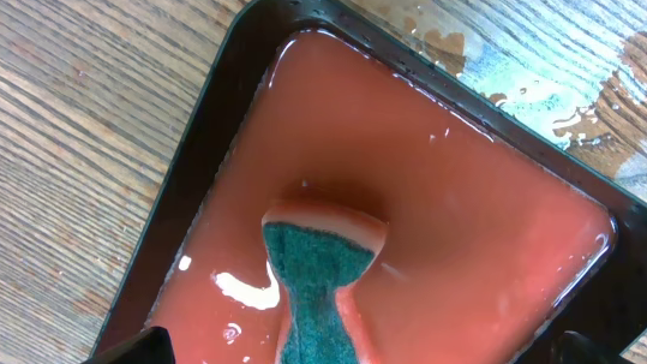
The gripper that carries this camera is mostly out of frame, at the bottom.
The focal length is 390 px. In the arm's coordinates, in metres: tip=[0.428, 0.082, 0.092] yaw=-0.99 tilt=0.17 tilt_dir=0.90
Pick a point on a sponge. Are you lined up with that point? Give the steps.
Sponge: pixel (325, 239)
Going straight down, the gripper lands at: (369, 244)
Gap right in the picture ~ -0.018 m
Gap up in the picture ~ 0.002 m
Picture right, in the arm's axes = (cos(yaw), sin(yaw)) = (cos(-0.99), sin(-0.99)) = (0.549, -0.836)
Picture up, in the arm's axes = (-sin(yaw), cos(yaw)) = (0.836, 0.549)
Move = gap right * picture right + gap up * picture up = -0.018 * (0.549, -0.836) + 0.002 * (0.836, 0.549) = (-0.008, 0.016) m
Target = tip + move = (0.428, 0.082) + (-0.008, 0.016) = (0.420, 0.098) m
Length of the move = sqrt((-0.008)**2 + 0.016**2) = 0.018 m
Lined up (within 0.02 m)? 0.018 < 0.02, so yes
